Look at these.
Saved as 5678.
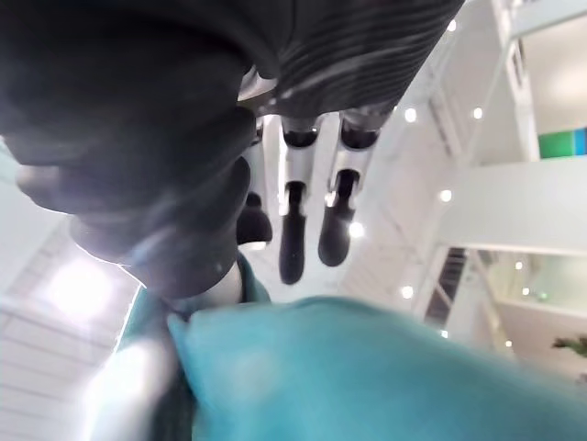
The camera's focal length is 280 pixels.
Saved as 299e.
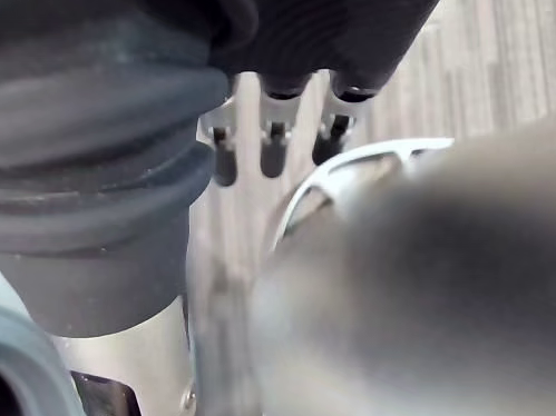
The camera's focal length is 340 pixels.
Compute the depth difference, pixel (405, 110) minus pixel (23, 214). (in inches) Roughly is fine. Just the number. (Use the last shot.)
22
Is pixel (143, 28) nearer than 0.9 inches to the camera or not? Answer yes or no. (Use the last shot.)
no
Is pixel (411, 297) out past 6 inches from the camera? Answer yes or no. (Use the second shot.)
no
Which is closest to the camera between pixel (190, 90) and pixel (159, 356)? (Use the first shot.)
pixel (190, 90)
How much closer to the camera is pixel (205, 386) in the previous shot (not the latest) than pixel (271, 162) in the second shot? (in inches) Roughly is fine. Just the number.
4
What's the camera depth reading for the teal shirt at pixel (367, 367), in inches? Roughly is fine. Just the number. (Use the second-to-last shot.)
2
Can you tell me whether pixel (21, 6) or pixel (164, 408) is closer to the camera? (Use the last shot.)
pixel (21, 6)
